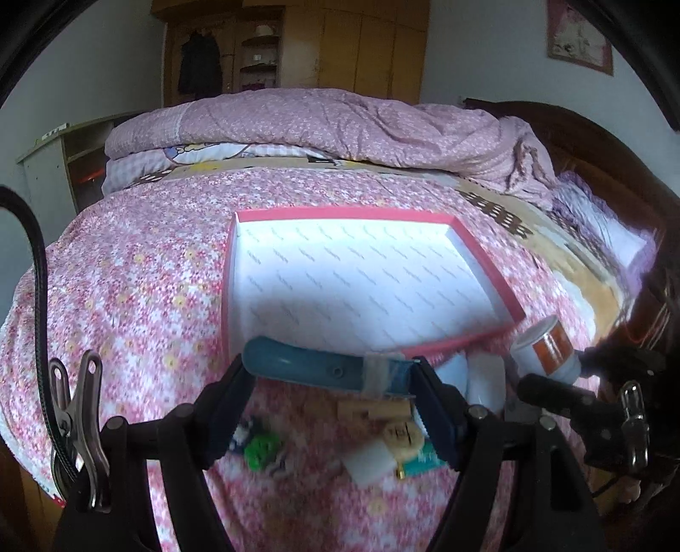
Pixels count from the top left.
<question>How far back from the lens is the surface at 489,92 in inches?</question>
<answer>57.5</answer>
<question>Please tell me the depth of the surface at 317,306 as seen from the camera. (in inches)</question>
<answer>8.8</answer>
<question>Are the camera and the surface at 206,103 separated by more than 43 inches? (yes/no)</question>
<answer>no</answer>
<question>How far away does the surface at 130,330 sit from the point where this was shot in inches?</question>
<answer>7.1</answer>
